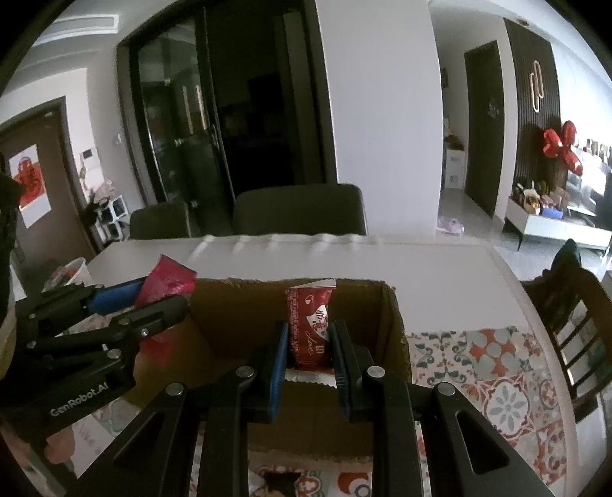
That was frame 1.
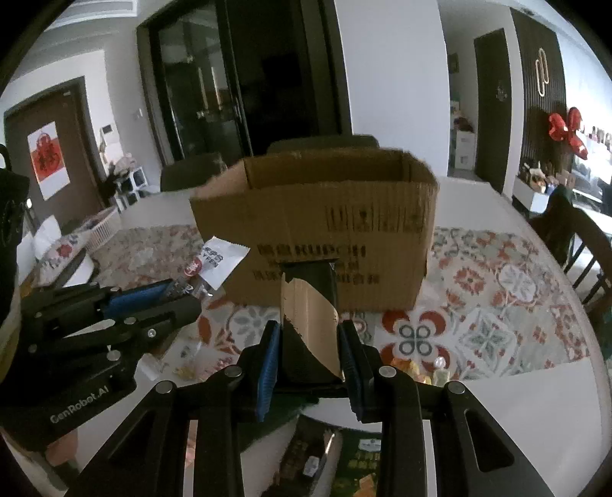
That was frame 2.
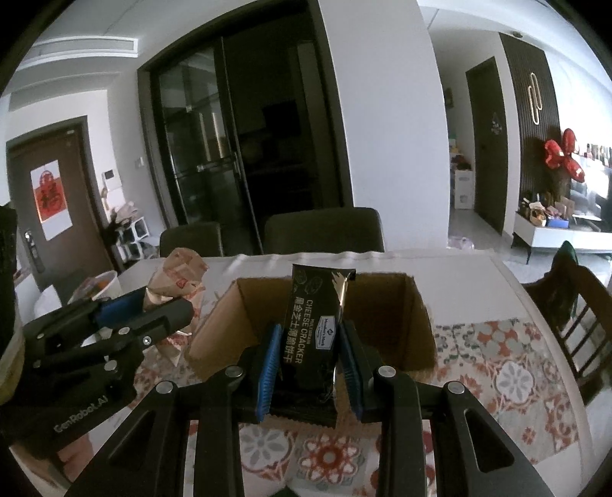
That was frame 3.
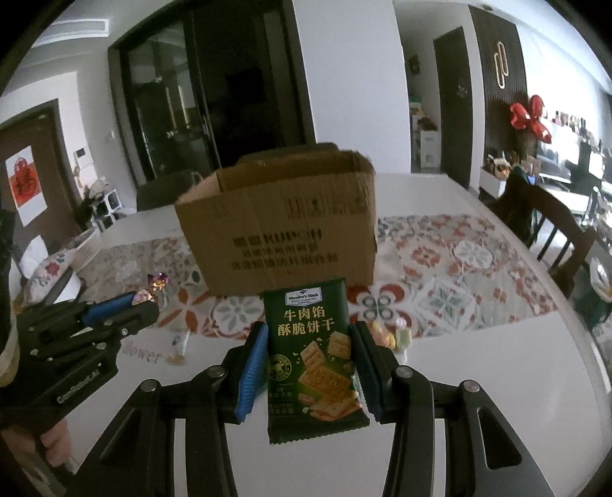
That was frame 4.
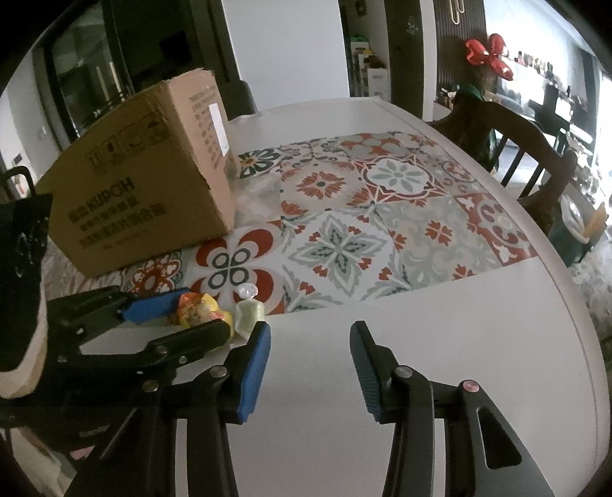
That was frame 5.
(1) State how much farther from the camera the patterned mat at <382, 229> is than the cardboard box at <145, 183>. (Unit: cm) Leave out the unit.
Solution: 4.8
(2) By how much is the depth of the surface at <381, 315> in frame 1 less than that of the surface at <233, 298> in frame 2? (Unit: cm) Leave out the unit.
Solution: 7.2
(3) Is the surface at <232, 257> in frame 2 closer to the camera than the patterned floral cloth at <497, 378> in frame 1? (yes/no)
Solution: Yes
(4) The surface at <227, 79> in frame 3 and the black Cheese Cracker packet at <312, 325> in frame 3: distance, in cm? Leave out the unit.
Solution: 176.9
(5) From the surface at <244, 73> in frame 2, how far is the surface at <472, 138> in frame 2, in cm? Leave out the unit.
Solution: 301.5
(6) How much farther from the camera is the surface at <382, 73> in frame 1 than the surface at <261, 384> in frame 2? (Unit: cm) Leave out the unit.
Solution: 77.3
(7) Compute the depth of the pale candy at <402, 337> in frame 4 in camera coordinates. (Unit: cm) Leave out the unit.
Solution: 22.2
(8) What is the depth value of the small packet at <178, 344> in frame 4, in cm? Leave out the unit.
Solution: 24.9
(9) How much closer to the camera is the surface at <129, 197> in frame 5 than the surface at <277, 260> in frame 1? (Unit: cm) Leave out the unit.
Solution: 37.1
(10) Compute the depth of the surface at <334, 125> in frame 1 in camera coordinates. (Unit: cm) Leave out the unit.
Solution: 105.7
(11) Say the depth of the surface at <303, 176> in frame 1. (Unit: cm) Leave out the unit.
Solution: 144.9
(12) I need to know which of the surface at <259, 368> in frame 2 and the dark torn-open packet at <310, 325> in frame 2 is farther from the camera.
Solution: dark torn-open packet at <310, 325> in frame 2
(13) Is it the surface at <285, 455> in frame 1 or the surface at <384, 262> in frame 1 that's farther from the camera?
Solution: surface at <384, 262> in frame 1
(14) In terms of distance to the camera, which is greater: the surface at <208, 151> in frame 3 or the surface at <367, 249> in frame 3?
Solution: surface at <208, 151> in frame 3
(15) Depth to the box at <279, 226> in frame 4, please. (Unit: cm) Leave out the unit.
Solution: 24.9
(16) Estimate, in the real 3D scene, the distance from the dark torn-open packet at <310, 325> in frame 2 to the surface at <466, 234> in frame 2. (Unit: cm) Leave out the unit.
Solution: 37.5
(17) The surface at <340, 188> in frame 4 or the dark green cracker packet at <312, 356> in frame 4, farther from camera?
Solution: surface at <340, 188> in frame 4
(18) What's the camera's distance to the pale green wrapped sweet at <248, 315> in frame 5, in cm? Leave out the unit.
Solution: 14.7
